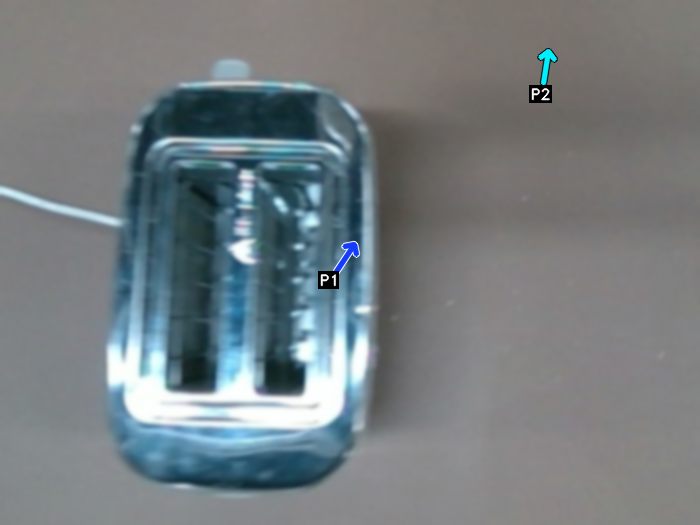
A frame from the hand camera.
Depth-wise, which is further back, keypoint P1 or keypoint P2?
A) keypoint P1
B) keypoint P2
B
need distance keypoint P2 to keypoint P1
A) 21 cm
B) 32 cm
B
